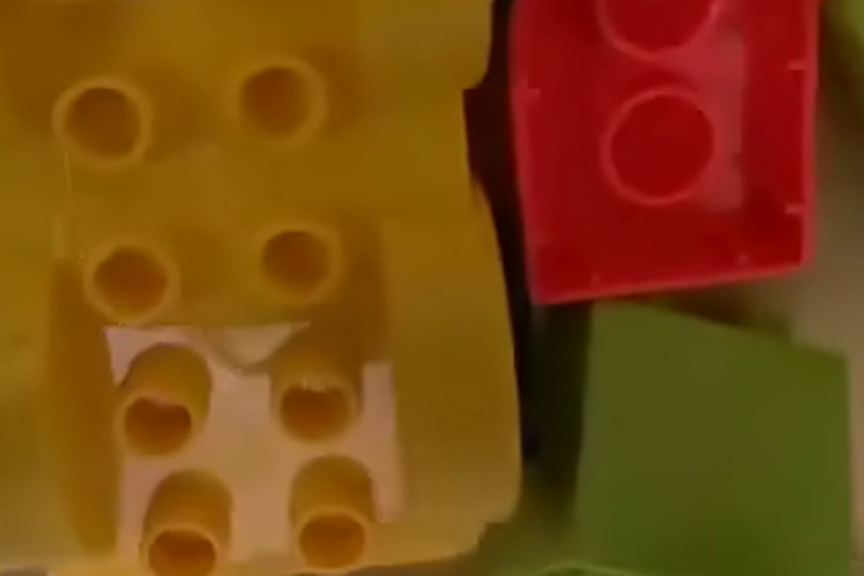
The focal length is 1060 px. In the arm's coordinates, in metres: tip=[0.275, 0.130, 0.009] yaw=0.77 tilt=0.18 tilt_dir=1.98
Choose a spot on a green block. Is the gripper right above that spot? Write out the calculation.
Green block: pixel (714, 458)
Going straight down, the gripper lands at: (359, 425)
Offset right in the picture ≈ 0.038 m
Offset up in the picture ≈ -0.005 m
Picture right, in the arm's axes = (cos(yaw), sin(yaw)) = (cos(0.77), sin(0.77)) = (0.718, 0.696)
Picture up, in the arm's axes = (-sin(yaw), cos(yaw)) = (-0.696, 0.718)
Move = offset right × picture right + offset up × picture up = 0.038 × (0.718, 0.696) + (-0.005) × (-0.696, 0.718) = (0.031, 0.023) m
Goal = tip + move = (0.275, 0.130) + (0.031, 0.023) = (0.306, 0.153) m
Length of the move = √(0.031² + 0.023²) = 0.039 m
Lined up (within 0.02 m)? 0.039 ≥ 0.02, so no
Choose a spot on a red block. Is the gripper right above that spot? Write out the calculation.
Red block: pixel (582, 63)
Going straight down, the gripper lands at: (359, 425)
Offset right in the picture ≈ 0.024 m
Offset up in the picture ≈ 0.036 m
Picture right, in the arm's axes = (cos(yaw), sin(yaw)) = (cos(0.77), sin(0.77)) = (0.718, 0.696)
Picture up, in the arm's axes = (-sin(yaw), cos(yaw)) = (-0.696, 0.718)
Move = offset right × picture right + offset up × picture up = 0.024 × (0.718, 0.696) + 0.036 × (-0.696, 0.718) = (-0.008, 0.043) m
Goal = tip + move = (0.275, 0.130) + (-0.008, 0.043) = (0.267, 0.173) m
Length of the move = √((-0.008)² + 0.043²) = 0.044 m
Lined up (within 0.02 m)? 0.044 ≥ 0.02, so no
